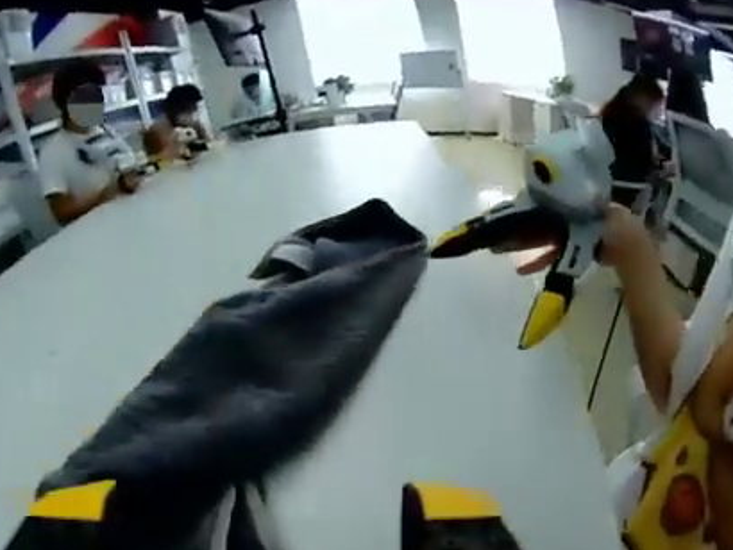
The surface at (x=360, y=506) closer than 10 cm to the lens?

nope

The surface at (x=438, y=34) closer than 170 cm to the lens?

nope

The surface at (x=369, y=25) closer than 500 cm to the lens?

yep

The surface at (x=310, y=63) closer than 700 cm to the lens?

yep

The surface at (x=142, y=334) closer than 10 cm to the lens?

nope

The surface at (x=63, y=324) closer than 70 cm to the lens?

yep

